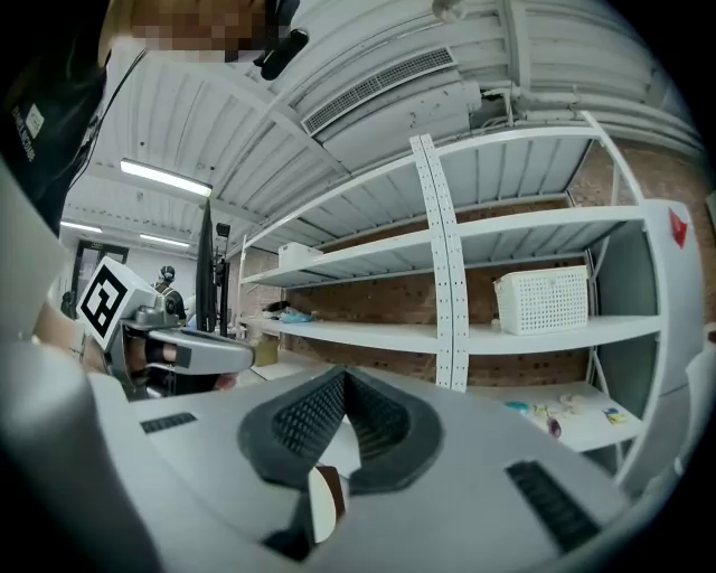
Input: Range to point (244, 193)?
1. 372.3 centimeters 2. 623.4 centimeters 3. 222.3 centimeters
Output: 3. 222.3 centimeters
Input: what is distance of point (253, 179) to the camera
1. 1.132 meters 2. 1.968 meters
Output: 2. 1.968 meters
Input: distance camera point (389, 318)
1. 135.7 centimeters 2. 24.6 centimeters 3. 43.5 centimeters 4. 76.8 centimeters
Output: 1. 135.7 centimeters
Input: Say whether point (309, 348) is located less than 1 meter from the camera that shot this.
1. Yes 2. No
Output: 2. No
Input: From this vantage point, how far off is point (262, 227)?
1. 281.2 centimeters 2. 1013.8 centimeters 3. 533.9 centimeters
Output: 1. 281.2 centimeters
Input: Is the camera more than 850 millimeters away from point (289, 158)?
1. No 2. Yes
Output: 2. Yes
